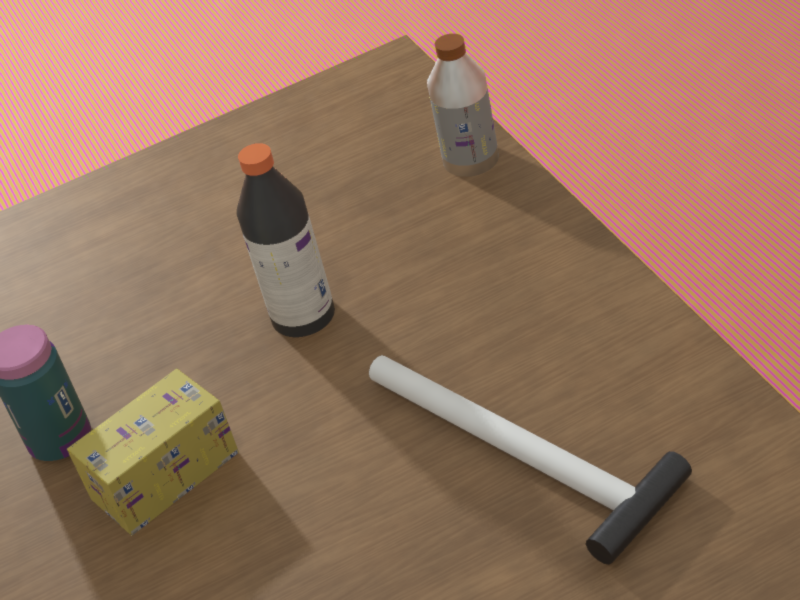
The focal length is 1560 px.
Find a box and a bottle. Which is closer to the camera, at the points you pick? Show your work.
Box: at (154, 450), depth ≈ 133.2 cm
Bottle: at (461, 110), depth ≈ 158.4 cm
Depths: 133.2 < 158.4
Closer: box
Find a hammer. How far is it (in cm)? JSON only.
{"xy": [549, 459], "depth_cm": 130.7}
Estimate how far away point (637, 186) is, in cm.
257.9
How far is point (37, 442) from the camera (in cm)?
141.9
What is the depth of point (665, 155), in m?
2.625
